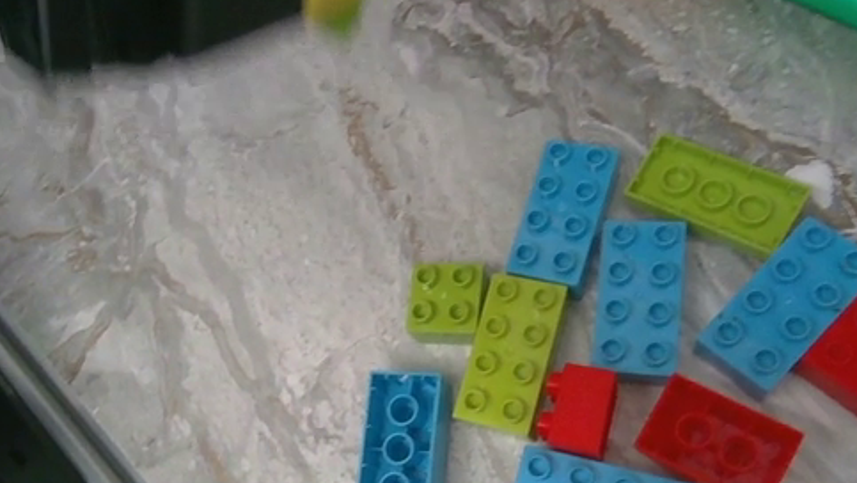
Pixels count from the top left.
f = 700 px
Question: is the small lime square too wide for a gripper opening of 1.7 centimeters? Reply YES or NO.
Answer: YES

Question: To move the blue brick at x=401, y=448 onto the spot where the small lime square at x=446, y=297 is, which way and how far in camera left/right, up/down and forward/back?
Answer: right: 1.9 centimeters; up: 6.4 centimeters; forward: 0.8 centimeters

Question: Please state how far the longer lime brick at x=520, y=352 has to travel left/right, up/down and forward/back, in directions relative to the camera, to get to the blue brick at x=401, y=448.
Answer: left: 4.8 centimeters; down: 4.0 centimeters; forward: 1.0 centimeters

